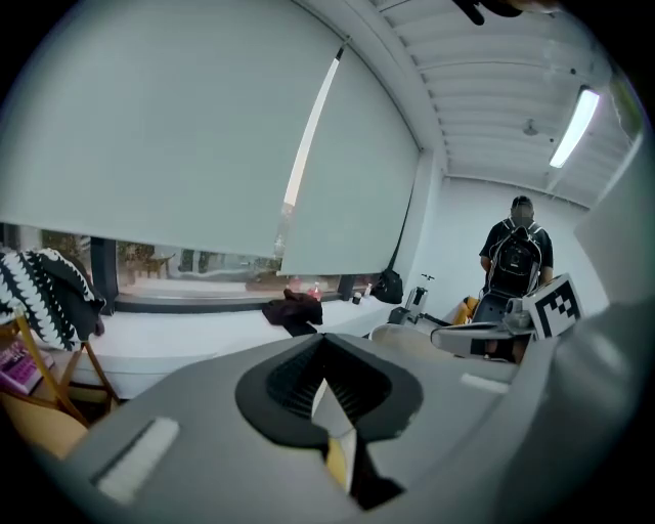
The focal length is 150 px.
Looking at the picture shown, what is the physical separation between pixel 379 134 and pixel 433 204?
66.33 inches

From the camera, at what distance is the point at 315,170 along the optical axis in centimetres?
80.4

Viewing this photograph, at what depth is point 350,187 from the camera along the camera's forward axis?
1036 mm

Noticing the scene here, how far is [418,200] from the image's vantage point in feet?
6.278

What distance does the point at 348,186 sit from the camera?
101.6cm

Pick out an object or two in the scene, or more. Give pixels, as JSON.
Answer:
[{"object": "backpack", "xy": [516, 256]}]

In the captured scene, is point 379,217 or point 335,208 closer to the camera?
point 335,208

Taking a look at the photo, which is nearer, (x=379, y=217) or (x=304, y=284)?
(x=304, y=284)

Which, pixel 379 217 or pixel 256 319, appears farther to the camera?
pixel 379 217

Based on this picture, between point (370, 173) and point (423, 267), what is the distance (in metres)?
2.263

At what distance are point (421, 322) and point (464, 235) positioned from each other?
177.9 centimetres

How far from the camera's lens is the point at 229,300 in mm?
795

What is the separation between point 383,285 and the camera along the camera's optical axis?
178.2cm

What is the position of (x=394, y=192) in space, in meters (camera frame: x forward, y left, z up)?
(1.531, -0.773, 0.718)

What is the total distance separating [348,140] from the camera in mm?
904

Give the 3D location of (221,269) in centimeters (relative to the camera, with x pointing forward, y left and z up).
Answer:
(81.4, 60.1, -6.6)

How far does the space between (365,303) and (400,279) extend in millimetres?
678

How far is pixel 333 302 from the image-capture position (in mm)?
1363
